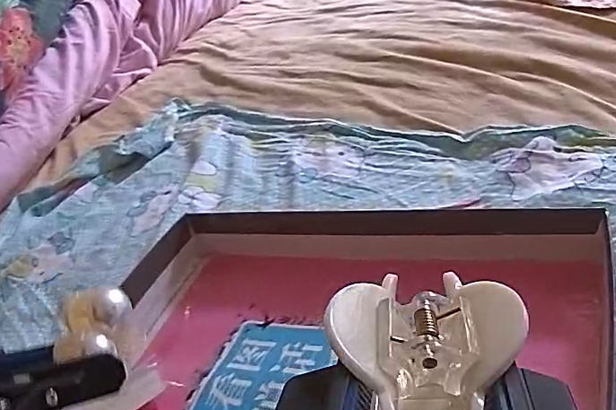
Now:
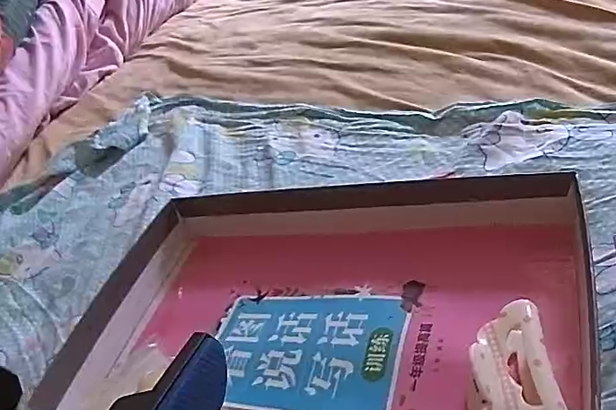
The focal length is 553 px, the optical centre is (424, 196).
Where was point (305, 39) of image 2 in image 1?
[340, 50]
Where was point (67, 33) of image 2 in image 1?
[100, 35]
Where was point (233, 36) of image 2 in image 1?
[267, 44]
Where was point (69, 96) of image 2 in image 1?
[100, 98]
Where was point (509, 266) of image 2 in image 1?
[529, 306]
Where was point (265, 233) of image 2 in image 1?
[278, 255]
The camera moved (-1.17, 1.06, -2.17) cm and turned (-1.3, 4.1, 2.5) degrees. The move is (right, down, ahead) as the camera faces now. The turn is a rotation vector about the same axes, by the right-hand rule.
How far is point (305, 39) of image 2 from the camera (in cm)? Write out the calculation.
Match in image 1: (340, 50)
Lens distortion: too large to triangulate
Depth by eye ≈ 75.5 cm
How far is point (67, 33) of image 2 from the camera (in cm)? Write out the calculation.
Match in image 1: (100, 35)
Lens distortion: too large to triangulate
Depth by eye ≈ 79.6 cm
